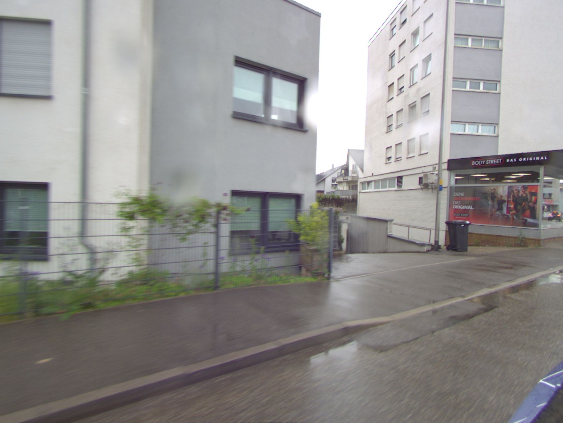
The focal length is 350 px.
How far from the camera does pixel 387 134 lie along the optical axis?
32527 mm

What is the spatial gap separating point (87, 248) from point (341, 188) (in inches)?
2019

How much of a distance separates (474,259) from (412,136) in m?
20.1

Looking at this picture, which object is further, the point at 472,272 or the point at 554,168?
the point at 554,168

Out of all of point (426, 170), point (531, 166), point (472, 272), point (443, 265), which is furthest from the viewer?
point (426, 170)

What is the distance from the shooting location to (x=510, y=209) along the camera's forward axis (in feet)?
51.4

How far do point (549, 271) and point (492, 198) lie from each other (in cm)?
838

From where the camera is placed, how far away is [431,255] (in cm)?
1096

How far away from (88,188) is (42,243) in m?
1.37

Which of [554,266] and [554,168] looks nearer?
[554,266]

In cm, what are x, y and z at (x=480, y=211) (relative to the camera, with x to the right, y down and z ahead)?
(933, 0, 1667)

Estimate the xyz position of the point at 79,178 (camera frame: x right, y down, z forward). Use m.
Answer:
(-3.72, -0.58, 6.31)

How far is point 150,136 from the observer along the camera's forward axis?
7094mm

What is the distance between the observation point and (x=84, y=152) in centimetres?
615

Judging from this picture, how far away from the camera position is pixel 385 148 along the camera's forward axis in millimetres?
33045

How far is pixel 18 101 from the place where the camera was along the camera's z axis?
20.0 feet

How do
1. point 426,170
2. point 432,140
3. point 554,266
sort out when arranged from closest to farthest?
point 554,266, point 426,170, point 432,140

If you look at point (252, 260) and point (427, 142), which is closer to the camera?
point (252, 260)

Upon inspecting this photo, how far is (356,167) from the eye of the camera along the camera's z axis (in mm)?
52798

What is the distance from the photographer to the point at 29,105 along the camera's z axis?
6141 millimetres

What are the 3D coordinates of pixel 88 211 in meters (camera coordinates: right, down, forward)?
(-3.54, 0.00, 6.29)

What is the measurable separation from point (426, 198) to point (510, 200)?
637 cm

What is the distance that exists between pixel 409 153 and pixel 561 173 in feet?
39.9
